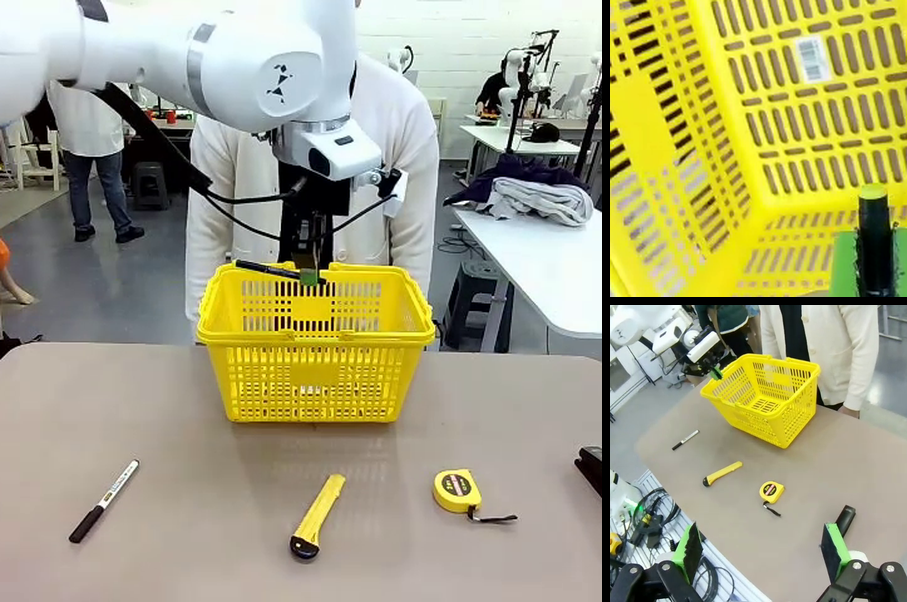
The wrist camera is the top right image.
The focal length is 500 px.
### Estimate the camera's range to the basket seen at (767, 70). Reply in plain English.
The camera sees the basket seen at (767, 70) at a depth of 437 mm.

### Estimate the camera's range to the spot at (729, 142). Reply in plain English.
The camera sees the spot at (729, 142) at a depth of 468 mm.

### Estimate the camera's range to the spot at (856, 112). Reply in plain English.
The camera sees the spot at (856, 112) at a depth of 419 mm.

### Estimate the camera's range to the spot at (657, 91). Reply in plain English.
The camera sees the spot at (657, 91) at a depth of 401 mm.

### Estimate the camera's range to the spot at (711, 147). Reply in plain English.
The camera sees the spot at (711, 147) at a depth of 444 mm.

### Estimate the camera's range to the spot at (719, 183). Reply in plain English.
The camera sees the spot at (719, 183) at a depth of 450 mm.

